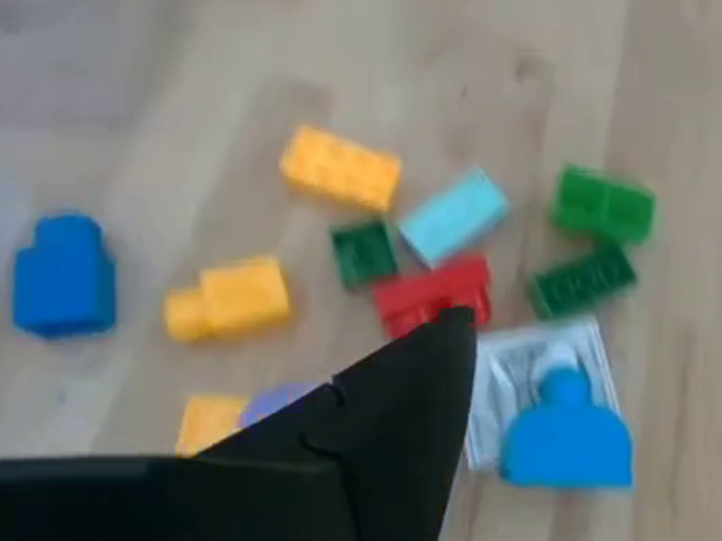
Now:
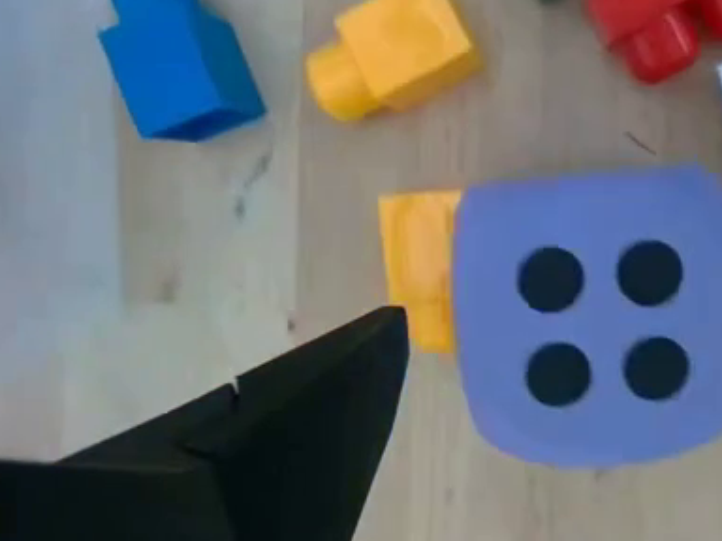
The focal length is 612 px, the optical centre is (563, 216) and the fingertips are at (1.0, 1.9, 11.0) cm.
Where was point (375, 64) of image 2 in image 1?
[218, 305]
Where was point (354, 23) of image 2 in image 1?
[213, 276]
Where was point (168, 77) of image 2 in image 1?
[56, 288]
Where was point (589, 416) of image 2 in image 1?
out of view
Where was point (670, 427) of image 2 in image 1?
out of view
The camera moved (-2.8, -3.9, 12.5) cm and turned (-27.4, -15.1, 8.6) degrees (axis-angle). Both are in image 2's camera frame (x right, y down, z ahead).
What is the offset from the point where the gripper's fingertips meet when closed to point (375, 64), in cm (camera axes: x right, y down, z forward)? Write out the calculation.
In image 1: (218, 305)
Lens distortion: small, but there's too little parallax to triangulate reliably
Depth ≈ 20.0 cm
Right of the camera = (x - centre x) * depth / focal length = (375 - 563) * 20.0 / 612 = -6.1 cm
Down from the camera = (y - centre y) * depth / focal length = (64 - 216) * 20.0 / 612 = -5.0 cm
From the fingertips = (right, down, depth) - fingertips = (-6.1, -5.0, 20.0) - (1.0, 1.9, 11.0) = (-7.1, -6.9, 9.0) cm
Between the fingers? no
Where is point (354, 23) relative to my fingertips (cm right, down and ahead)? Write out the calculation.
In image 1: (213, 276)
Lens distortion: small, but there's too little parallax to triangulate reliably
Depth ≈ 19.9 cm
Right of the camera = (x - centre x) * depth / focal length = (354 - 563) * 19.9 / 612 = -6.8 cm
Down from the camera = (y - centre y) * depth / focal length = (23 - 216) * 19.9 / 612 = -6.3 cm
From the fingertips = (right, down, depth) - fingertips = (-6.8, -6.3, 19.9) - (1.0, 1.9, 11.0) = (-7.8, -8.2, 8.9) cm
Between the fingers? no
